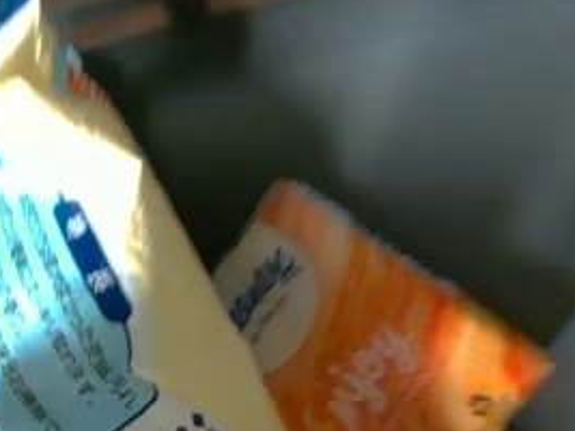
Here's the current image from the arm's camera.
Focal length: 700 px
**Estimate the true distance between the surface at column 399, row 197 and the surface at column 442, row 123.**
22mm

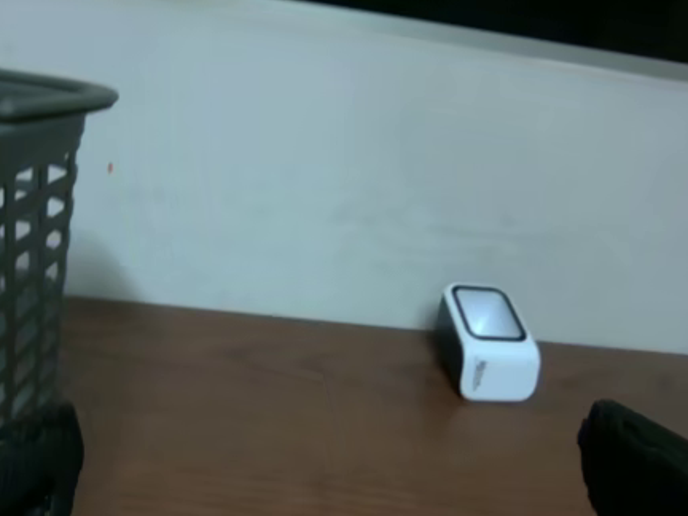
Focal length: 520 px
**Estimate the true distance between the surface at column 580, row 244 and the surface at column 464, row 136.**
216mm

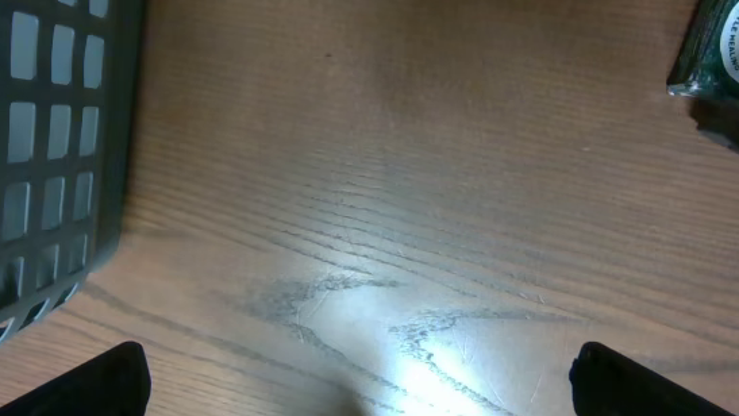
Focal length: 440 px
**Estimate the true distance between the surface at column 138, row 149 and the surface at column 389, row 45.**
177mm

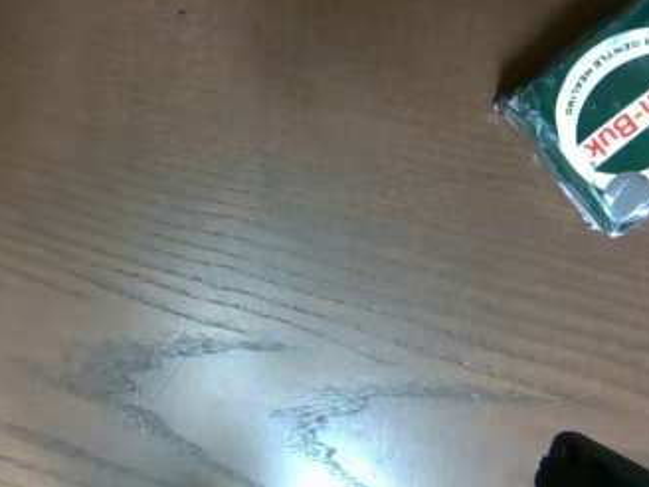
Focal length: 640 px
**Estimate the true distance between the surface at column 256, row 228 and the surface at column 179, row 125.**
53mm

